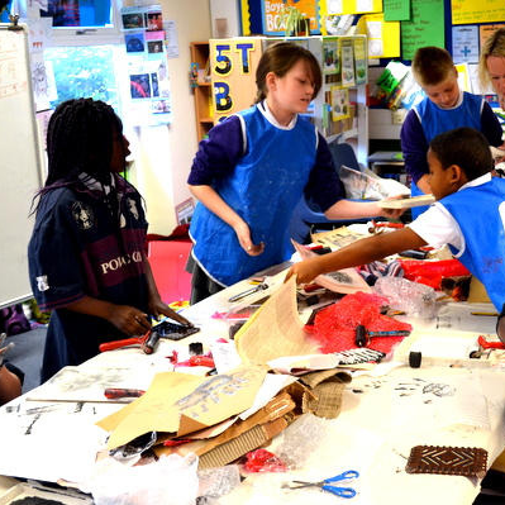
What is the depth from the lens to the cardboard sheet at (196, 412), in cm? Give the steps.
Edges: (108, 416), (260, 388)
Physical size parallel to the image plane ≈ 29.1 cm
Size in pixels = √((260 − 108)² + (416 − 388)²) = 155 px
Focal length ≈ 790 px
Distance from the camera = focal length × physical size / size in pixels = 790 × 29.1 / 155 = 148.3 cm
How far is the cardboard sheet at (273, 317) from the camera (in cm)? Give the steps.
Edges: (290, 278), (316, 353)
Physical size parallel to the image plane ≈ 19.5 cm
Size in pixels = √((316 − 290)² + (353 − 278)²) = 79 px
Distance from the camera = focal length × physical size / size in pixels = 790 × 19.5 / 79 = 195.0 cm
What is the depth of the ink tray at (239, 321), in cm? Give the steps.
Edges: (256, 304), (228, 338)
Physical size parallel to the image plane ≈ 12.5 cm
Size in pixels = √((256 − 228)² + (338 − 304)²) = 44 px
Distance from the camera = focal length × physical size / size in pixels = 790 × 12.5 / 44 = 224.4 cm
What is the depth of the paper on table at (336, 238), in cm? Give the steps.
Edges: (315, 244), (367, 231)
Physical size parallel to the image plane ≈ 19.9 cm
Size in pixels = √((367 − 315)² + (244 − 231)²) = 54 px
Distance from the camera = focal length × physical size / size in pixels = 790 × 19.9 / 54 = 291.1 cm
